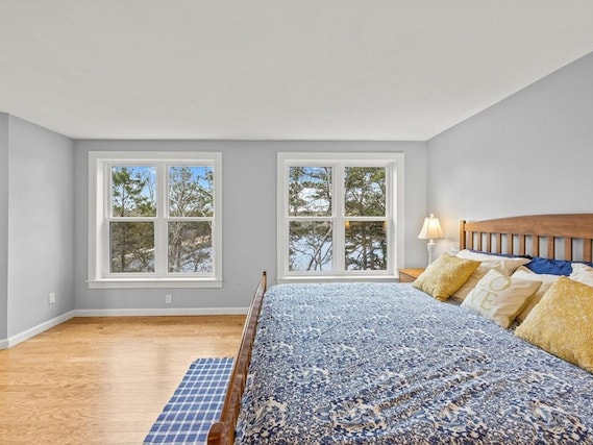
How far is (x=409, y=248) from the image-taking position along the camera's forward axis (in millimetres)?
4260

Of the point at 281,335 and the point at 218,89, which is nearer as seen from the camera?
the point at 281,335

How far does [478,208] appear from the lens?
3184 millimetres

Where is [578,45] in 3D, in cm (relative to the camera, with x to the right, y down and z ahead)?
(171, -107, 194)

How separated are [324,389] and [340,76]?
205 cm

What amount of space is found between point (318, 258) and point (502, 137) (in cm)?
250

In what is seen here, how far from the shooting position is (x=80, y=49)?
1.92 meters

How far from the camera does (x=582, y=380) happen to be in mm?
1255

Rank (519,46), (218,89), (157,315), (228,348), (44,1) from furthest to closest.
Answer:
(157,315) > (228,348) > (218,89) > (519,46) > (44,1)

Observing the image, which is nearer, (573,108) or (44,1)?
(44,1)

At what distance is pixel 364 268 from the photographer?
14.4ft

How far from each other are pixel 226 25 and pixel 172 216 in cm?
302

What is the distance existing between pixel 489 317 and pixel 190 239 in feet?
11.5

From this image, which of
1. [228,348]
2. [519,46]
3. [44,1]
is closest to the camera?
[44,1]

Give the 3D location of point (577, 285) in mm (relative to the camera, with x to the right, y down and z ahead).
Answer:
(1418, 316, 1614)

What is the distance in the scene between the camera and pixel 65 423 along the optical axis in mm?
1999

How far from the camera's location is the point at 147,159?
4088 millimetres

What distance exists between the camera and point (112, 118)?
3.18 m

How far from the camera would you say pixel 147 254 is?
422 centimetres

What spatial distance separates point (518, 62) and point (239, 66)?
188cm

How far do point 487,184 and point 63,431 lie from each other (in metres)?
3.84

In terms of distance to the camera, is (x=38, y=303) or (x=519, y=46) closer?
(x=519, y=46)

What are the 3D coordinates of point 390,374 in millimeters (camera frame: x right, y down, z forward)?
(384, 626, 1300)
